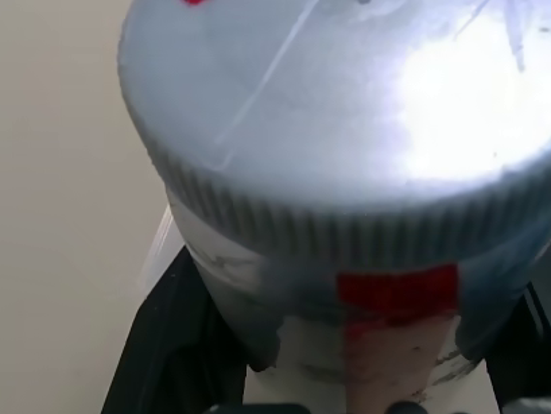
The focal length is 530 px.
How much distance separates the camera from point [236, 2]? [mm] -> 62 mm
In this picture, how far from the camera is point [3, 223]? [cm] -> 29.8 cm
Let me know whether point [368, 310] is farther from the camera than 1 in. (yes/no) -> yes
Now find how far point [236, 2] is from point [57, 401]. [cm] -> 22.4 cm
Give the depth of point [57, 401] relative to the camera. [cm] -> 23.8 cm
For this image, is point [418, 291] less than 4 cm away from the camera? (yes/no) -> no
